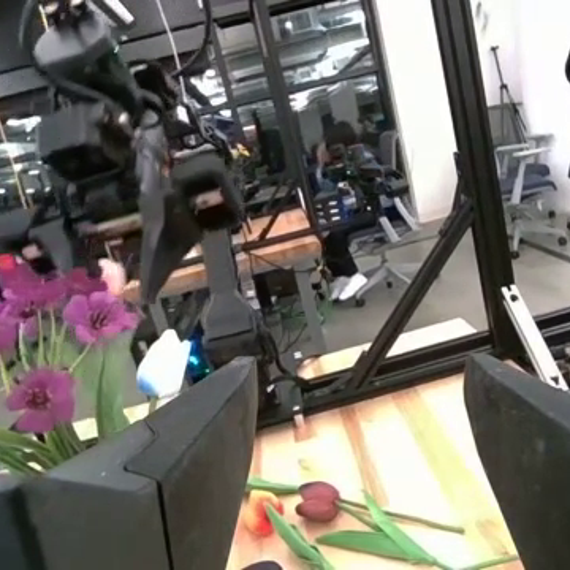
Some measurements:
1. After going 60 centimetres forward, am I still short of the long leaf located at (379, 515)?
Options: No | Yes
No
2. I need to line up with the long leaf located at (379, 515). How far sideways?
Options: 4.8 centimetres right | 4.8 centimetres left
4.8 centimetres right
